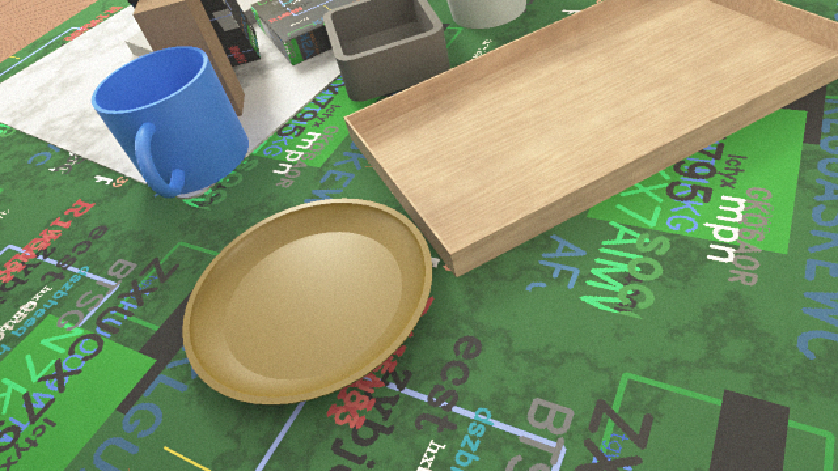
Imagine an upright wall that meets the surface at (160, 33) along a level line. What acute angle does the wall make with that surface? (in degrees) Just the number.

0

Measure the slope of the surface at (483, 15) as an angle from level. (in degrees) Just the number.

82

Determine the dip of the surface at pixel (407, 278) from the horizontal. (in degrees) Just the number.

23

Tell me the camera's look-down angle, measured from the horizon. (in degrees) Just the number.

44

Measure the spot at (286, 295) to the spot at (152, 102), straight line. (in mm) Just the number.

250

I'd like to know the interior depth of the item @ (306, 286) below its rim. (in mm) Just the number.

12

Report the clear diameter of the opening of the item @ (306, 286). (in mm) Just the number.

151

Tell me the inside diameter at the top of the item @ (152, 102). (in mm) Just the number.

87

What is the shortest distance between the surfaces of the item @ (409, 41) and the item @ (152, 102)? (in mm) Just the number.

97

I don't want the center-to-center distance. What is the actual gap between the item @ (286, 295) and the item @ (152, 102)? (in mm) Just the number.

70

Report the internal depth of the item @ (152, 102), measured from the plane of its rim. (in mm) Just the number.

79

